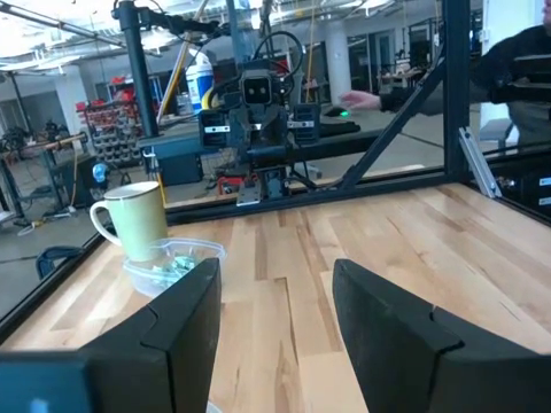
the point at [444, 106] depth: 0.756 m
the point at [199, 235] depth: 0.697 m
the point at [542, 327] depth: 0.366 m
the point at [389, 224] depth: 0.621 m
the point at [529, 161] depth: 0.756 m
